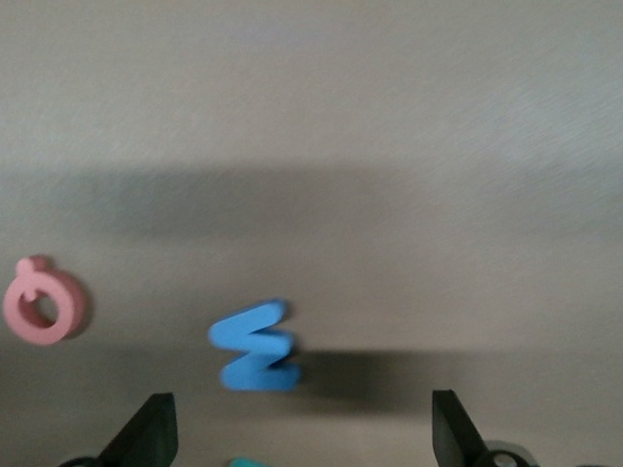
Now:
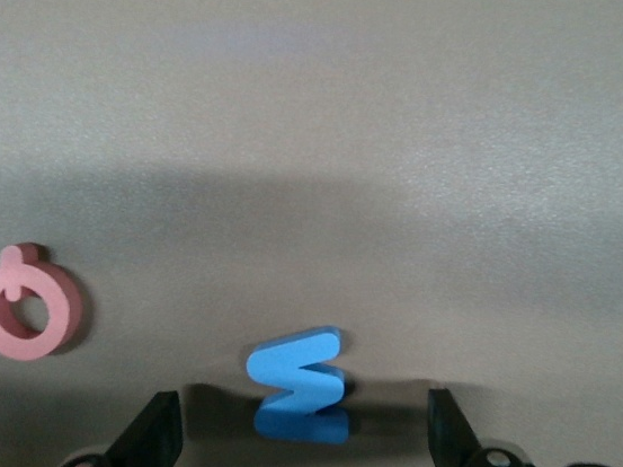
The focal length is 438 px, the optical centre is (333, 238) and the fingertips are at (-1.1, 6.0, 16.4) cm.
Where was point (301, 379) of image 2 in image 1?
[253, 342]
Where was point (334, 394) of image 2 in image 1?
[280, 352]
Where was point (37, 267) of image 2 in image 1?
[46, 273]
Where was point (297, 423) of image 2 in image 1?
[256, 377]
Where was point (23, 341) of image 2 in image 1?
[41, 330]
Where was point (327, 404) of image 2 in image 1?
[275, 360]
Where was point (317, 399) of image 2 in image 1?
[267, 357]
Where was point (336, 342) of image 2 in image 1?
[278, 310]
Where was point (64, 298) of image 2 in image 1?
[68, 295]
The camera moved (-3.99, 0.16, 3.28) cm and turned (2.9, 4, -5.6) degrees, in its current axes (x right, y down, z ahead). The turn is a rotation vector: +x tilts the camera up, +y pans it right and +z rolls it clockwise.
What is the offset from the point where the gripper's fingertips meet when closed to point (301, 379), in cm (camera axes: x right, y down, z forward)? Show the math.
Same point in image 1: (253, 342)
Lens distortion: small
Corrected for the turn = (253, 342) rotated by (-2.9, -4, 5.6) degrees = (208, 357)
Shift in x = 208 - 301 = -93 px
Pixels from centre = 208 - 333 = -125 px
Depth = (focal length × move right - pixels from centre × move ahead) / shift = (438 × (-3.99) - (-125) × 3.28) / (-93) = (-1747.62 - (-410)) / (-93) = -1337.62 / (-93) = 14.4 cm
Right of the camera = (x - centre x) × depth / focal length = (301 - 333) × 14.4 / 438 = -1.1 cm
Down from the camera = (y - centre y) × depth / focal length = (379 - 238) × 14.4 / 438 = 4.6 cm
From the fingertips = (right, down, depth) - fingertips = (-1.1, 4.6, 14.4) - (-1.1, 6.0, 16.4) = (0.0, -1.4, -2.0) cm
Between the fingers? maybe
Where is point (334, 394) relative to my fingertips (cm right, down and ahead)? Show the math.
Same point in image 1: (280, 352)
Lens distortion: small
Corrected for the turn = (280, 352) rotated by (-2.9, -4, 5.6) degrees = (235, 370)
Shift in x = 235 - 334 = -99 px
Pixels from centre = 235 - 333 = -98 px
Depth = (focal length × move right - pixels from centre × move ahead) / shift = (438 × (-3.99) - (-98) × 3.28) / (-99) = (-1747.62 - (-321.44)) / (-99) = -1426.18 / (-99) = 14.4 cm
Right of the camera = (x - centre x) × depth / focal length = (334 - 333) × 14.4 / 438 = 0.0 cm
Down from the camera = (y - centre y) × depth / focal length = (394 - 238) × 14.4 / 438 = 5.1 cm
From the fingertips = (right, down, depth) - fingertips = (0.0, 5.1, 14.4) - (-1.1, 6.0, 16.4) = (1.1, -0.9, -2.0) cm
Between the fingers? maybe
